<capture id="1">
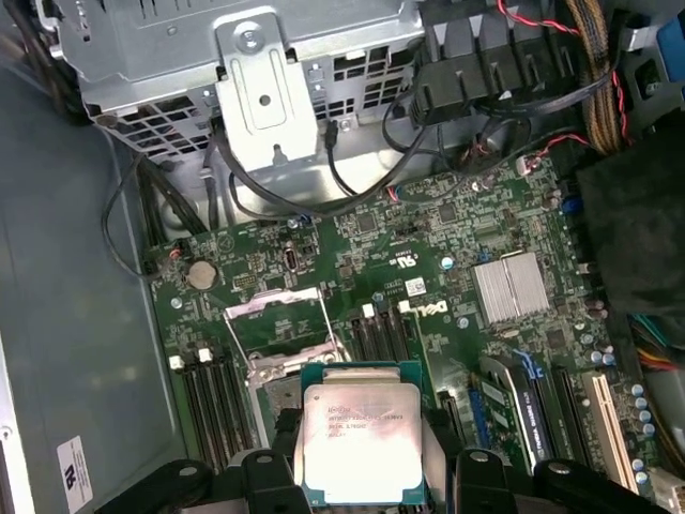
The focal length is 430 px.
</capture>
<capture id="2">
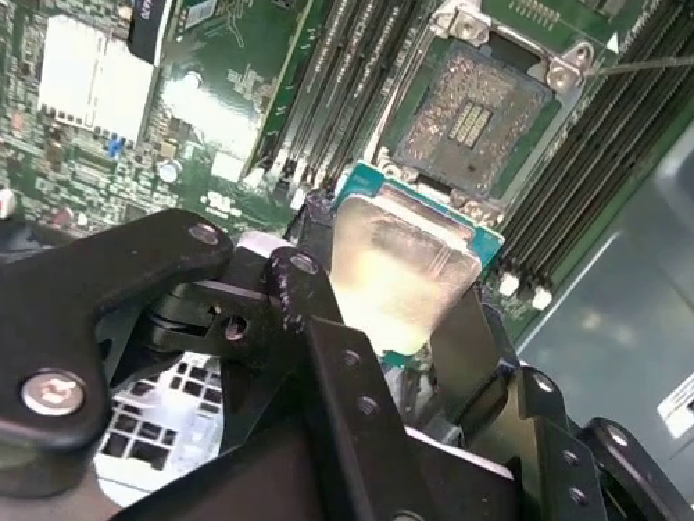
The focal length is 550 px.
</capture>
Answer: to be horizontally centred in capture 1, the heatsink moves left.
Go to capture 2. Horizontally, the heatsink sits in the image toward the left.
